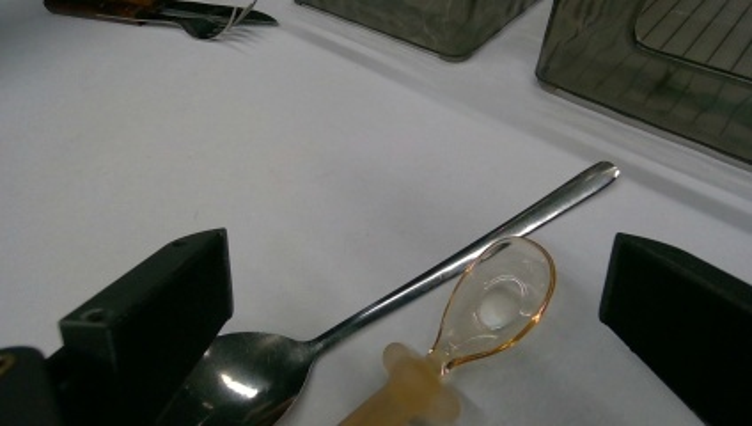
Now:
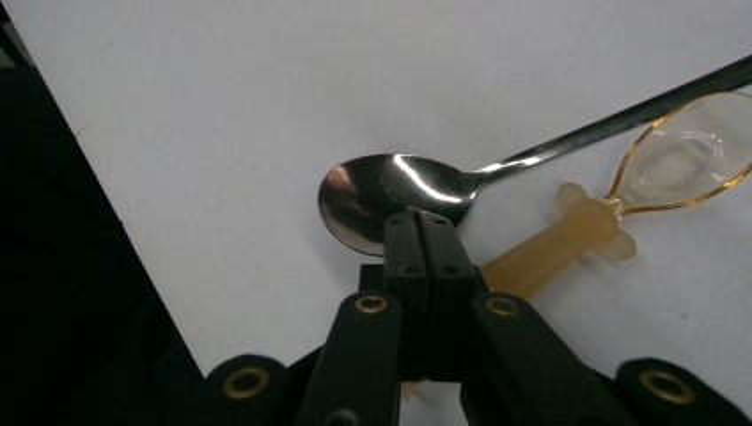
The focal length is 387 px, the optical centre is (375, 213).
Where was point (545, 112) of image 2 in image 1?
[378, 269]
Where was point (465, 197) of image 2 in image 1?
[301, 370]
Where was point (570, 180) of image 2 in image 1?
[403, 335]
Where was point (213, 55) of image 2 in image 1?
[68, 246]
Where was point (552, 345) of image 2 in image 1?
on the gripper
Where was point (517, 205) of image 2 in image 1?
[353, 370]
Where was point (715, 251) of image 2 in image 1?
[541, 392]
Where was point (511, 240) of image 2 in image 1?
[349, 412]
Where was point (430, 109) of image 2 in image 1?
[272, 278]
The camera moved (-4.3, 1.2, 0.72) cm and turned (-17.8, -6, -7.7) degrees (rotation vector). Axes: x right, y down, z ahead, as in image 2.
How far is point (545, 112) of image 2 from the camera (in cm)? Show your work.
Same point in image 1: (378, 269)
Lens distortion: small
With the camera's turn undone = (378, 269) rotated by (17.8, 6, 7.7) degrees = (420, 151)
Shift in x = 420 - 545 = -125 px
Pixels from centre = 420 - 375 = 45 px
Depth = (focal length · move right - pixels from centre · move ahead) / shift = (387 · (-4.3) - 45 · 0.72) / (-125) = (-1664.1 - 32.4) / (-125) = -1696.5 / (-125) = 13.6 cm
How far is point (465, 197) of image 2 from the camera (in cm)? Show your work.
Same point in image 1: (301, 370)
Lens distortion: small
With the camera's turn undone = (301, 370) rotated by (17.8, 6, 7.7) degrees = (335, 233)
Shift in x = 335 - 465 = -130 px
Pixels from centre = 335 - 375 = -40 px
Depth = (focal length · move right - pixels from centre · move ahead) / shift = (387 · (-4.3) - (-40) · 0.72) / (-130) = (-1664.1 - (-28.8)) / (-130) = -1635.3 / (-130) = 12.6 cm
